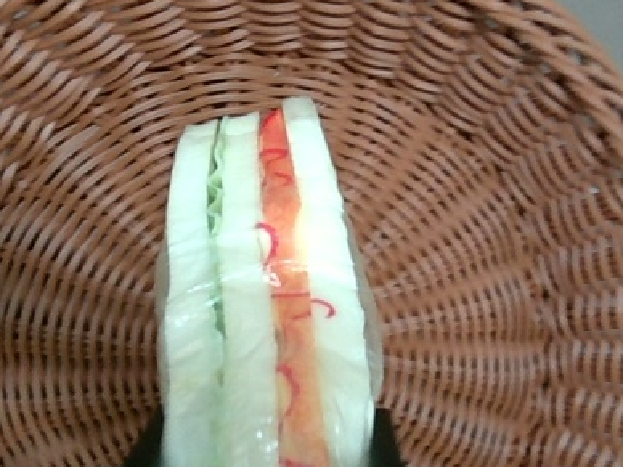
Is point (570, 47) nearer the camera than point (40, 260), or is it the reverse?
Point (570, 47).
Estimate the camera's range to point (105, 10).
20 centimetres.
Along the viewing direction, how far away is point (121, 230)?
23 centimetres.
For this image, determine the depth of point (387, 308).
23 centimetres.
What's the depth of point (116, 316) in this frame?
23 centimetres.
